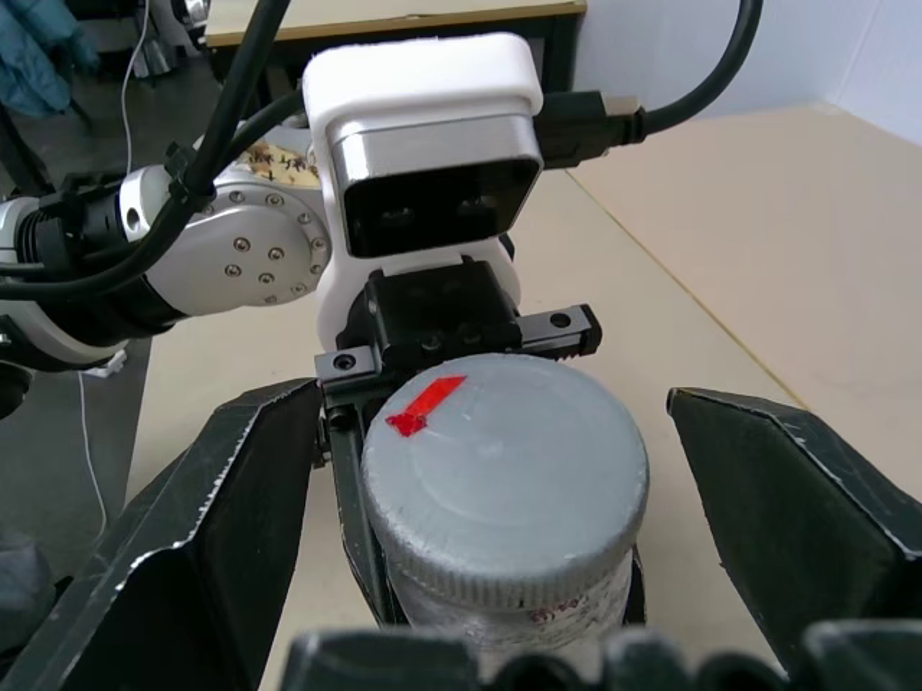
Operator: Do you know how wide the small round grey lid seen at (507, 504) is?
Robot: 4.4 cm
